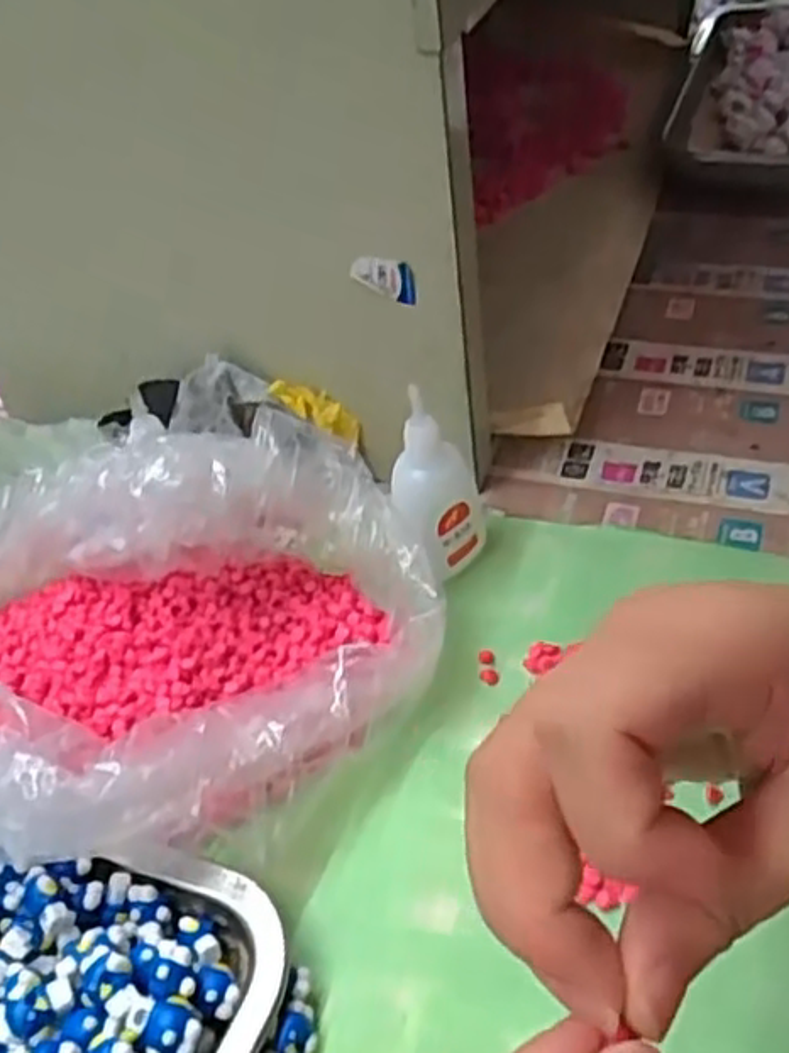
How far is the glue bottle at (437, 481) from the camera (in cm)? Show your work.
Edges: (411, 384), (447, 579)
True span ≈ 8.8 cm
Span in pixels = √((447 − 411)² + (579 − 384)²) = 198 px
Focal length ≈ 990 px
Depth = focal length × true span ÷ span in pixels = 990 × 8.8 ÷ 198 = 44.0 cm
